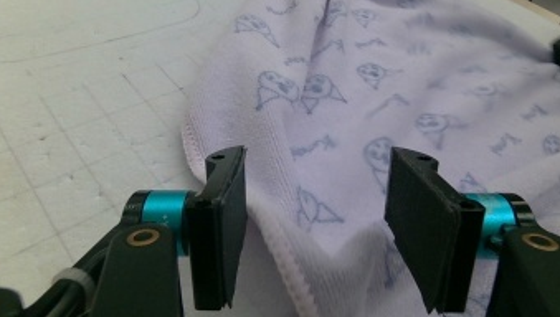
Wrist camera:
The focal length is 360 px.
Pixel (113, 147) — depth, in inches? 6.2
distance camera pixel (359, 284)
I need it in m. 0.099
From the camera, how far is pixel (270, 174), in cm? 12.9
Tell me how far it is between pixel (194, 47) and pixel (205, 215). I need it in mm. 169
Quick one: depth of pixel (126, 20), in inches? 8.8
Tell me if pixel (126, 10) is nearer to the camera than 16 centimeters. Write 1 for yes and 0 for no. 0
